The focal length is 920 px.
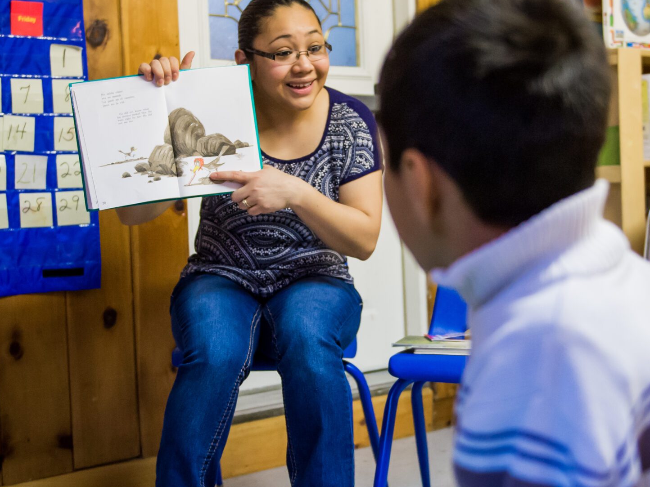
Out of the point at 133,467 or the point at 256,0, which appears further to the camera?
the point at 133,467

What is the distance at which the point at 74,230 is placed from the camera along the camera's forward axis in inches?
84.8

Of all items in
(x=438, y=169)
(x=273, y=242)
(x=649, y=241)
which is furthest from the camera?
(x=649, y=241)

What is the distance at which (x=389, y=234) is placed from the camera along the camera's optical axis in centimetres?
277

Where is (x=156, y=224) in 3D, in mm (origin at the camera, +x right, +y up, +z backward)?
(-414, 48, -2266)

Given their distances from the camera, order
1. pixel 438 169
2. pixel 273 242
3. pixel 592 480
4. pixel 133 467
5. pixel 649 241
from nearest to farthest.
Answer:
pixel 592 480 < pixel 438 169 < pixel 273 242 < pixel 133 467 < pixel 649 241

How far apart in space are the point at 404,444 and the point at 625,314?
225 cm

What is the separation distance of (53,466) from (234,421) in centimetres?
49

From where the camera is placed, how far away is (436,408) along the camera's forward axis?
280cm

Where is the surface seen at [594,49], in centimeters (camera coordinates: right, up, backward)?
(17, 13, -59)

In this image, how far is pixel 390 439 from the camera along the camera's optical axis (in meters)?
1.81

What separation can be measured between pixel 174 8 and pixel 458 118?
1.83m

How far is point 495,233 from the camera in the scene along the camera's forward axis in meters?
0.61

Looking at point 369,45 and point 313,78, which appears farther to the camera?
point 369,45

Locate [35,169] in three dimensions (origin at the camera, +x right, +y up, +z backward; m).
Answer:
(-0.66, 0.17, -2.10)

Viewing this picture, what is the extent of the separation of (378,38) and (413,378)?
1286mm

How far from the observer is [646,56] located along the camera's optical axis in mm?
2840

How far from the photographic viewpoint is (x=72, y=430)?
2.19 meters

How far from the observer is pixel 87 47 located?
85.1 inches

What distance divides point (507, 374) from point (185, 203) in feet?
6.15

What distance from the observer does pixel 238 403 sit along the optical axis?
2.50m

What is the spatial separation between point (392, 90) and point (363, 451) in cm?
213

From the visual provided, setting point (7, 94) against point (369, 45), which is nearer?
point (7, 94)
